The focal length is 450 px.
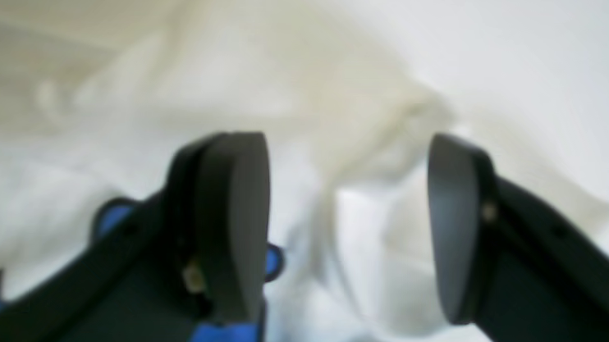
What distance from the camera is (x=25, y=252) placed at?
0.584 feet

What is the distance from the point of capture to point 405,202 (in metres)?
0.19

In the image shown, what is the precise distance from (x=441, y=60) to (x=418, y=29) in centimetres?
1.7

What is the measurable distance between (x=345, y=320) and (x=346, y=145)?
0.07 metres

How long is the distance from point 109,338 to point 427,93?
163mm

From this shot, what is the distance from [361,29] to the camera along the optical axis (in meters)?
0.20

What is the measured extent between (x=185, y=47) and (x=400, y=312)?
0.14 metres

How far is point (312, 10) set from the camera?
0.20 m

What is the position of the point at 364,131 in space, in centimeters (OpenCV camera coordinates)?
(2.6, -1.7, 19.1)

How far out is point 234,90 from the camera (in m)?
0.19

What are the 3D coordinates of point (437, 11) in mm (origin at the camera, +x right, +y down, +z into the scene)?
(61, -73, 204)

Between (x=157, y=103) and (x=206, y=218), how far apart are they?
0.11m

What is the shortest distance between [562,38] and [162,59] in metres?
0.18

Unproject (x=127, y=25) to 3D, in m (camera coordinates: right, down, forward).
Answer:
(-0.069, -0.057, 0.188)

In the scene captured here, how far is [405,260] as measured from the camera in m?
0.18

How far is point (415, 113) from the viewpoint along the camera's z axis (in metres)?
0.19

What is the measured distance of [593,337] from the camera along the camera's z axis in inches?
2.27

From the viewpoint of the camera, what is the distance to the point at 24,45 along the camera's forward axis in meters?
0.18
